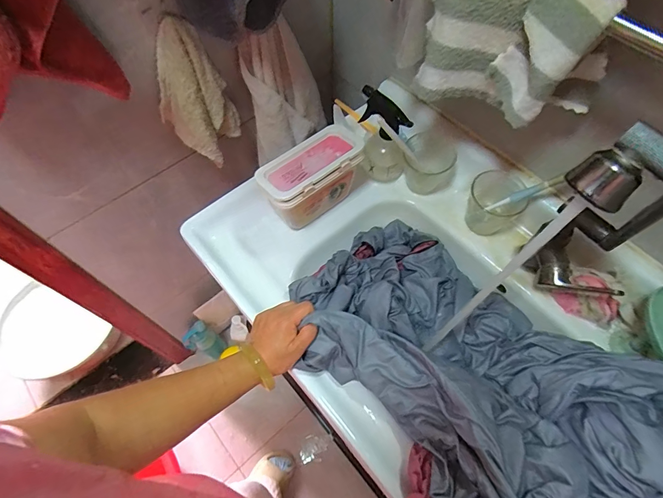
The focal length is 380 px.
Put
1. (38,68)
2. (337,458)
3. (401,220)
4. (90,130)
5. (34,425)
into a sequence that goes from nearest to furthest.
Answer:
(34,425), (38,68), (90,130), (401,220), (337,458)

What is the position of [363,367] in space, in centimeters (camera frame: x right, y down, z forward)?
(4.1, 14.9, 48.4)

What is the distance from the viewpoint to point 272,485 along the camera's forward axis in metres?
1.069

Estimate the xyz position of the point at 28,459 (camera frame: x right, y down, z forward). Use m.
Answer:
(-0.181, 0.126, 0.229)

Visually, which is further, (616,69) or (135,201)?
(135,201)

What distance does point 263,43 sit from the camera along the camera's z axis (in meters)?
0.600

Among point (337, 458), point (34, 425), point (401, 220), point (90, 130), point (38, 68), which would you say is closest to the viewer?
point (34, 425)

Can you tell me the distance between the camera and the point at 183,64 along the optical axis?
0.555 meters

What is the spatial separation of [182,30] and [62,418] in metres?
0.487

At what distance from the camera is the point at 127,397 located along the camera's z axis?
14.30 inches

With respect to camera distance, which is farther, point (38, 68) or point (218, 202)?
point (218, 202)

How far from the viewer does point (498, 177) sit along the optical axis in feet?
1.968

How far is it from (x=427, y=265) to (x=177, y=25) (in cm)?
50.3

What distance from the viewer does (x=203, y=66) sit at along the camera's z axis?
574mm

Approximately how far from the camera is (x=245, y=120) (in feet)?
2.462

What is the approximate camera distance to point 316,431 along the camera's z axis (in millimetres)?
1172

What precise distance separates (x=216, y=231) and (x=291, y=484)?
0.879 meters

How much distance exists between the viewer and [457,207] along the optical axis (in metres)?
0.645

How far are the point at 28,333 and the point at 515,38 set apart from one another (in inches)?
64.26

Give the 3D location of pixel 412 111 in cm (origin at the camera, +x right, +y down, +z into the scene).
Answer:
(14.4, -24.5, 68.3)

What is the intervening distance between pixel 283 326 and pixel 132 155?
40.7 centimetres

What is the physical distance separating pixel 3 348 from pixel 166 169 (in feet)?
3.681

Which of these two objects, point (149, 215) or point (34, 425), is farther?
point (149, 215)
